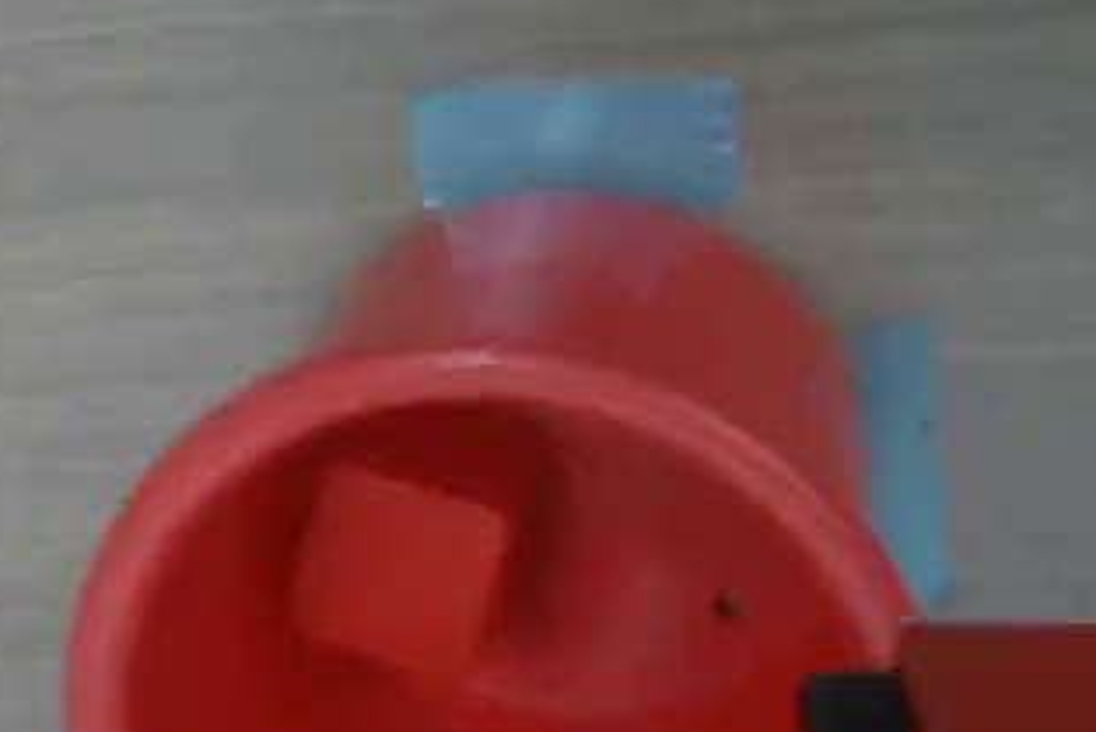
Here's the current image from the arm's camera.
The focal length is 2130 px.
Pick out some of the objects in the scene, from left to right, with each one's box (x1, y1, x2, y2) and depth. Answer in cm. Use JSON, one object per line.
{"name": "blue tape", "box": [413, 81, 739, 210], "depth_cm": 28.8}
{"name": "blue tape", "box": [851, 319, 956, 609], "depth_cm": 29.3}

